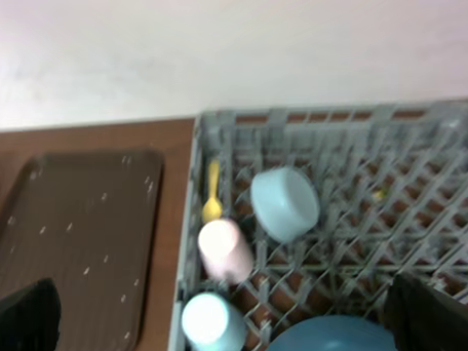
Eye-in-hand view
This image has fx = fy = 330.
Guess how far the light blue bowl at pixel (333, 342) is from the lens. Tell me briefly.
Somewhere near 358 millimetres.
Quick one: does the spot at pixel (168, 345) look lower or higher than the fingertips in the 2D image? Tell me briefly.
In the 2D image, the spot at pixel (168, 345) appears lower than the fingertips.
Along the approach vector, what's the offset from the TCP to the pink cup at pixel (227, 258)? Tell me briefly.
291 millimetres forward.
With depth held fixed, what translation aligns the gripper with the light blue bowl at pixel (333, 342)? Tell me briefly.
125 millimetres right and 235 millimetres down.
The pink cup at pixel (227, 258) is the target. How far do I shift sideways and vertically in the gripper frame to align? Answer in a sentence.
It's 12 millimetres right and 205 millimetres down in the gripper's frame.
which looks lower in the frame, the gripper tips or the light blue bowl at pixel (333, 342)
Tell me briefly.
The light blue bowl at pixel (333, 342) is lower in the frame.
